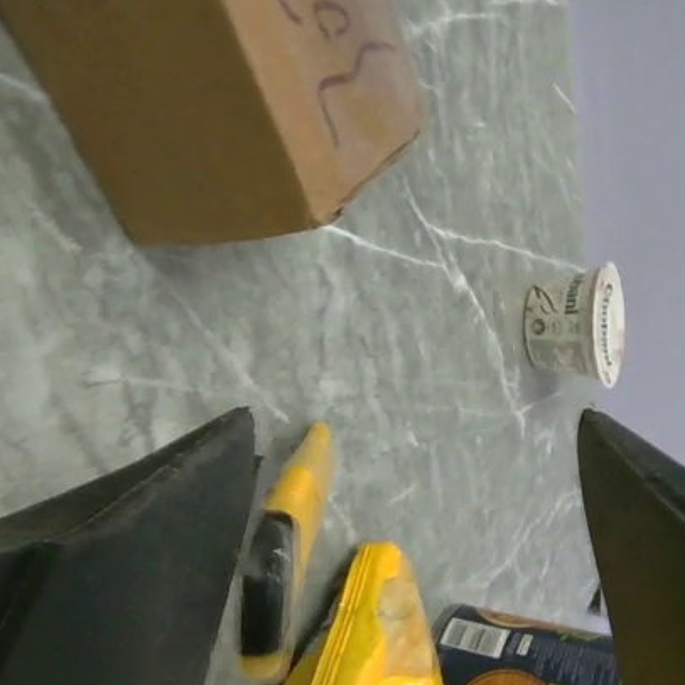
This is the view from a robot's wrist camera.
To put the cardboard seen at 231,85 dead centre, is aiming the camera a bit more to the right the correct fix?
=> no
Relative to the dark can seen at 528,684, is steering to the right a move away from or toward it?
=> toward
